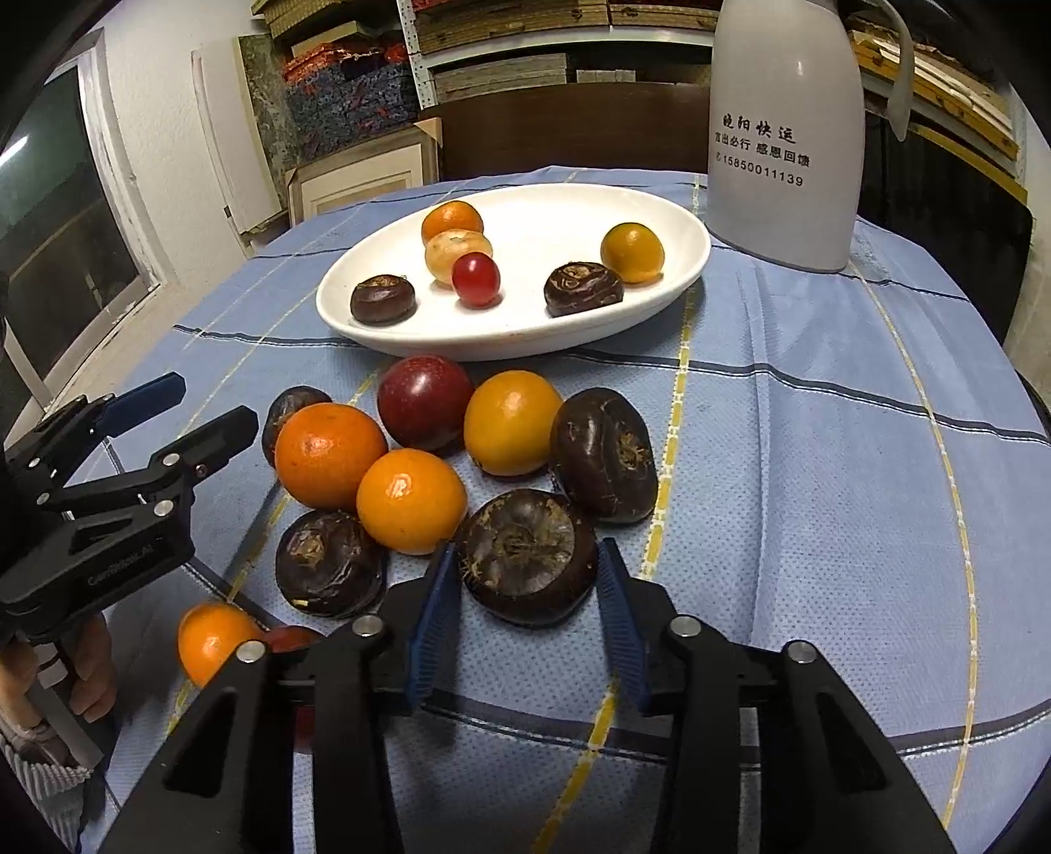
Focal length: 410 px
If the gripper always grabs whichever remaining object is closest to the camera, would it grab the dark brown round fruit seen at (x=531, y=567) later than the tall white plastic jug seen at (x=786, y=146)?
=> No.
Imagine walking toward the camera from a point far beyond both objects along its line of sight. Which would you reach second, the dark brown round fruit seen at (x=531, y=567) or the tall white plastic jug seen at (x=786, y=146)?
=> The dark brown round fruit.
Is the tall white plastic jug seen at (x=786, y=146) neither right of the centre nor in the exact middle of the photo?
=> No.
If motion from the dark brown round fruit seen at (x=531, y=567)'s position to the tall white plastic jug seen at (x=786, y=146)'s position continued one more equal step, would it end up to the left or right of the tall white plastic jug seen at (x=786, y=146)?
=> Right.
